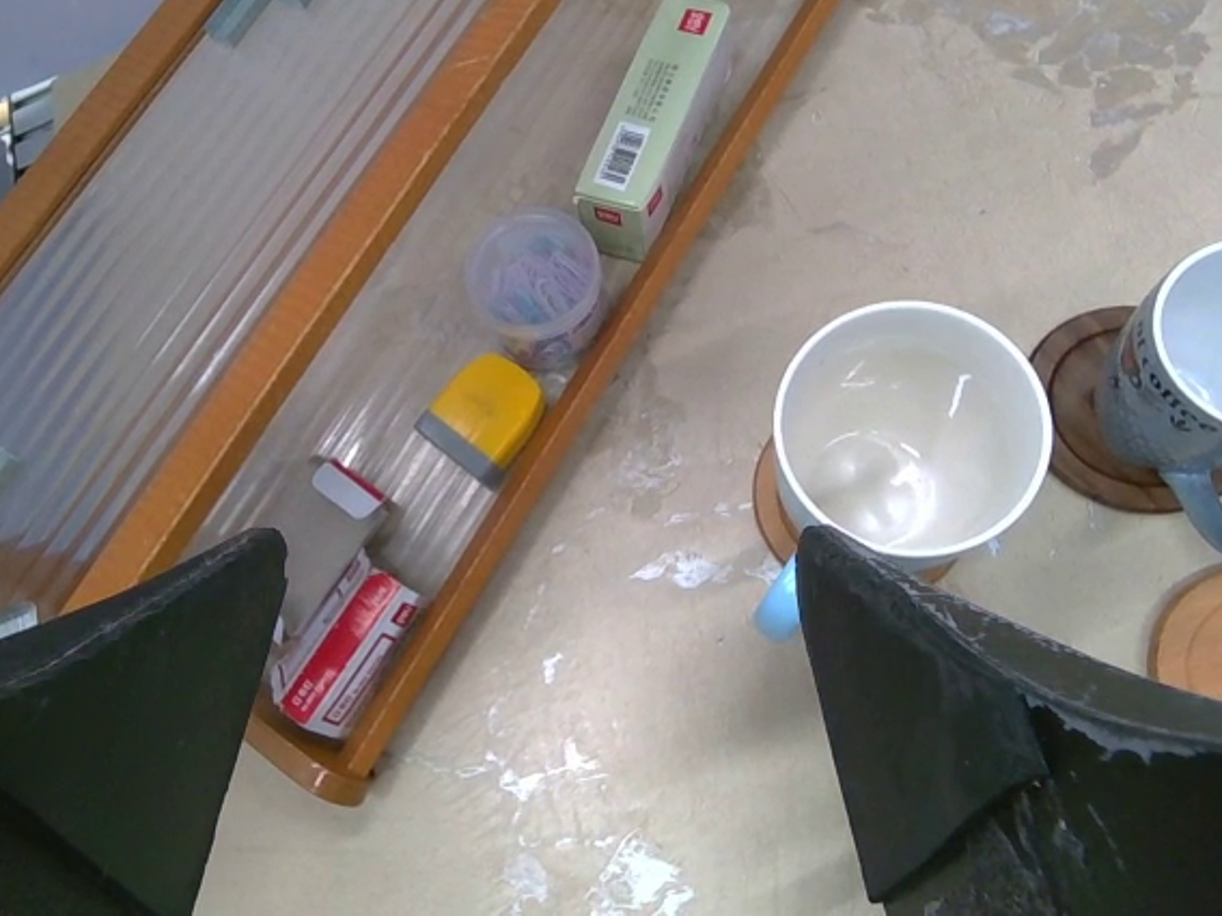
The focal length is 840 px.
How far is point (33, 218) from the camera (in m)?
0.29
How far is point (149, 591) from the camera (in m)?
0.11
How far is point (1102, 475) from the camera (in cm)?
33.8
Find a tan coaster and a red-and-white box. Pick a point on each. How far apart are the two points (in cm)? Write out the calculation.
Tan coaster: at (1207, 634), depth ≈ 31.3 cm
Red-and-white box: at (326, 677), depth ≈ 34.0 cm
Gap in the image plane ≈ 34.1 cm
Depth gap = 34.0 − 31.3 = 2.7 cm
Distance = √(gap in the image plane² + depth gap²) = √(34.1² + 2.7²) = 34.2 cm
